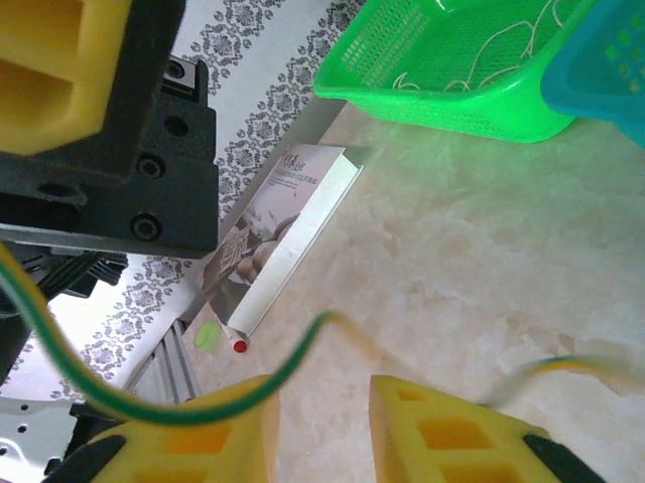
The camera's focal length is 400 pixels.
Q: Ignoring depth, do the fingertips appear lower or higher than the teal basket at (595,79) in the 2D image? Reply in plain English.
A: In the 2D image, the fingertips appear lower than the teal basket at (595,79).
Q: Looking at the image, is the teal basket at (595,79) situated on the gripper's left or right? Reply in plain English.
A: Relative to the gripper, the teal basket at (595,79) is on the right.
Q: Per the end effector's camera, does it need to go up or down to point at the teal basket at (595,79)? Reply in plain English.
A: For the fingers to point right at the teal basket at (595,79), the wrist-cam view says move up.
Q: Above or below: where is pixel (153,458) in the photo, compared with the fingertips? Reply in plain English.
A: In the photo, pixel (153,458) is below the fingertips.
